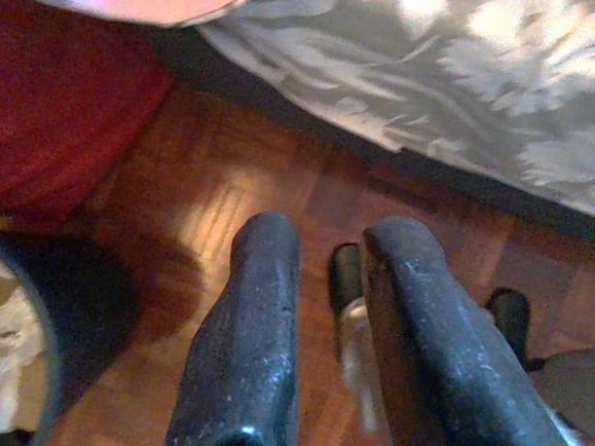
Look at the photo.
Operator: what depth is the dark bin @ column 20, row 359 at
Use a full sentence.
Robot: Relative to the camera, the dark bin @ column 20, row 359 sits at a depth of 0.490 m.
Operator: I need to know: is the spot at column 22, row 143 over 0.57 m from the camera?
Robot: No
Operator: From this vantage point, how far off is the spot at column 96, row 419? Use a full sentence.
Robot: The range from the camera to the spot at column 96, row 419 is 0.658 m.
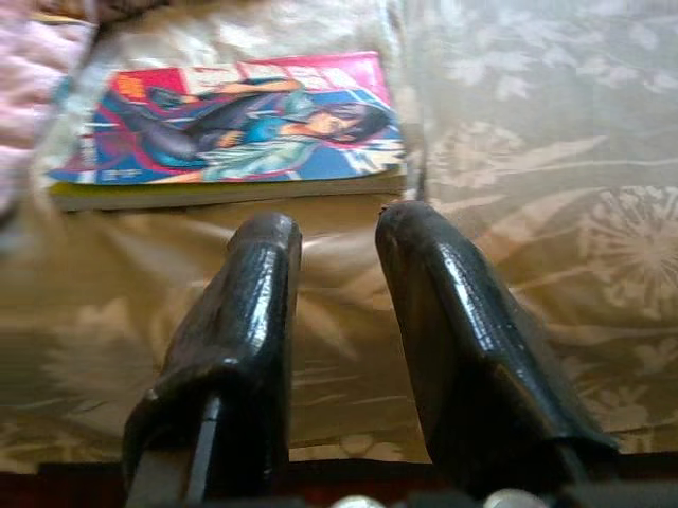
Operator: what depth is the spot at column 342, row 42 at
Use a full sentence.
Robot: Relative to the camera, the spot at column 342, row 42 sits at a depth of 0.363 m.
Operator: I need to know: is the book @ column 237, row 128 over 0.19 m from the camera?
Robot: Yes
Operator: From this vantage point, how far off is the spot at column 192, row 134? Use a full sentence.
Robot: The range from the camera to the spot at column 192, row 134 is 0.276 m.
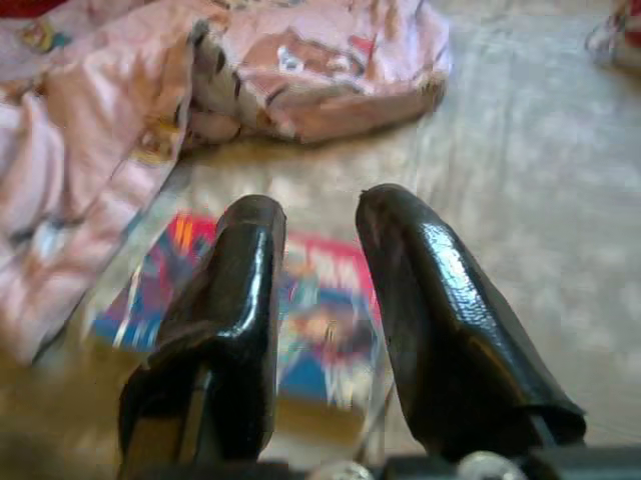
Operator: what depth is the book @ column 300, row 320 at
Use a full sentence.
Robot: Relative to the camera, the book @ column 300, row 320 sits at a depth of 0.309 m.
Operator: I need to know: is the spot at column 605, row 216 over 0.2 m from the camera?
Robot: Yes
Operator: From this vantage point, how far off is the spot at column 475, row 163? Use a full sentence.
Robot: The range from the camera to the spot at column 475, row 163 is 0.479 m.
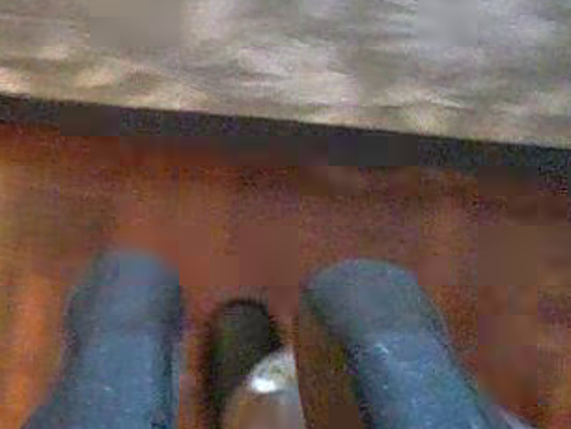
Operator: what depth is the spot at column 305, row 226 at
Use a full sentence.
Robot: Relative to the camera, the spot at column 305, row 226 sits at a depth of 0.661 m.
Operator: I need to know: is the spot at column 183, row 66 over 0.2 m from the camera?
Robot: Yes
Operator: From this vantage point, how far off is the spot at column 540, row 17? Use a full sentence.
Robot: The range from the camera to the spot at column 540, row 17 is 0.330 m.
